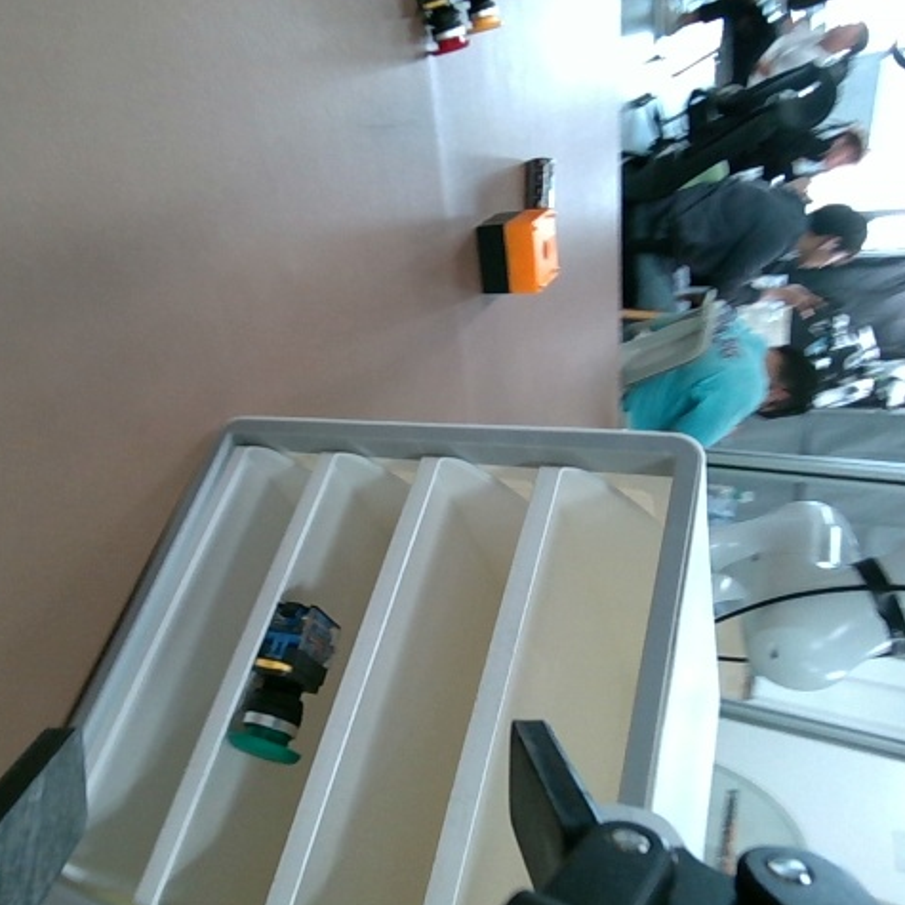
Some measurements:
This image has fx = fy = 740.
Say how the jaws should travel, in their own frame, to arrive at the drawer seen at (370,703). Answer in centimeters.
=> Using the gripper's own axes, the move from the fingertips to the drawer seen at (370,703) is 2.1 centimeters to the right, 6.8 centimeters down and 18.0 centimeters forward.
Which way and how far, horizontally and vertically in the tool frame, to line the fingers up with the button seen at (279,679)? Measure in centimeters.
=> It's 2.5 centimeters to the left and 6.7 centimeters down.
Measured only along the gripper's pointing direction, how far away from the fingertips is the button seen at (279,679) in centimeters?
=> About 21.0 centimeters.
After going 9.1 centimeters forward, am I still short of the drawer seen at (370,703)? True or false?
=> true
